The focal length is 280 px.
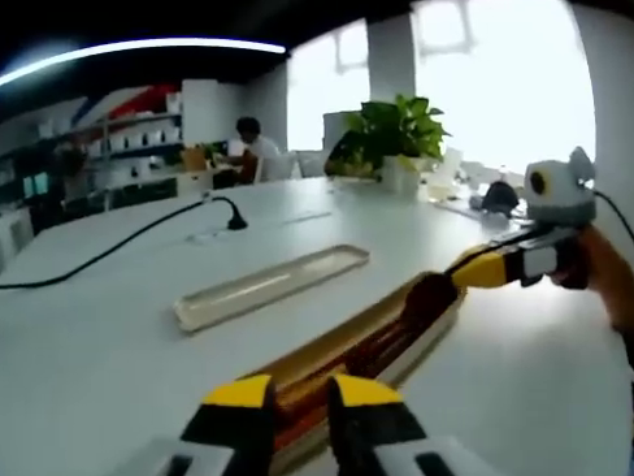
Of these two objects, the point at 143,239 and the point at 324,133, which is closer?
the point at 143,239

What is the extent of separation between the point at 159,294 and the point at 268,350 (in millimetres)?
150

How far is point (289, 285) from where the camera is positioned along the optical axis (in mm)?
277

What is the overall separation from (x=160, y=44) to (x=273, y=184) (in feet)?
11.320

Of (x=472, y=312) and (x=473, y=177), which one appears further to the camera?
(x=473, y=177)

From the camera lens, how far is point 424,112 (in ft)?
2.674

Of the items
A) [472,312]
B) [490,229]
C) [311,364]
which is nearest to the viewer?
[311,364]

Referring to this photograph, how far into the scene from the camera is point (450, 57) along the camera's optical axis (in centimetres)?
197.7

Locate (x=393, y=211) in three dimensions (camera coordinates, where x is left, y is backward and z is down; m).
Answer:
(-0.181, -0.629, -0.065)

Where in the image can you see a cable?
(101, 256)

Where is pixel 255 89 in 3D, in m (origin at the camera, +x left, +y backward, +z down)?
(1.123, -4.510, -2.835)

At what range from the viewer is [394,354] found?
165mm

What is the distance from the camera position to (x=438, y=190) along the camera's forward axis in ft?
2.570

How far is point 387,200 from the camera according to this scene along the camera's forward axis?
77.1 cm

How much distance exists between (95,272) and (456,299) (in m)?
0.442

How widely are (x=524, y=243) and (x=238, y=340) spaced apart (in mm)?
251

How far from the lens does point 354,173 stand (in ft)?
3.577

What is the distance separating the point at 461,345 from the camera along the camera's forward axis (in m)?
0.180
